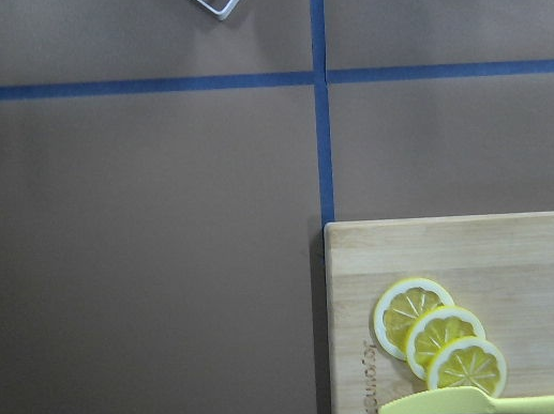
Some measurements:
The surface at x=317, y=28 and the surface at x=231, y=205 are 6 inches apart.
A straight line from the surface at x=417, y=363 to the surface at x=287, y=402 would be 4 inches long.
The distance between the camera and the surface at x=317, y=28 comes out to 14 inches.
